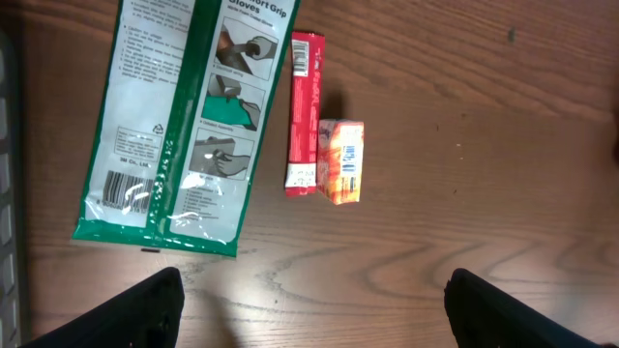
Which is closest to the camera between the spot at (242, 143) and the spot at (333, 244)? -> the spot at (242, 143)
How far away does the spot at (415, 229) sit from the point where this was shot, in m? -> around 0.383 m
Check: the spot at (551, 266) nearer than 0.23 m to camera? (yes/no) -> no
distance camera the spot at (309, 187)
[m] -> around 0.323 m
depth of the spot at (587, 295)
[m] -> around 0.517 m
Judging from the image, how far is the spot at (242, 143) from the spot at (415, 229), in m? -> around 0.233 m
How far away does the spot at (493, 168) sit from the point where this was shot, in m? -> around 0.400 m
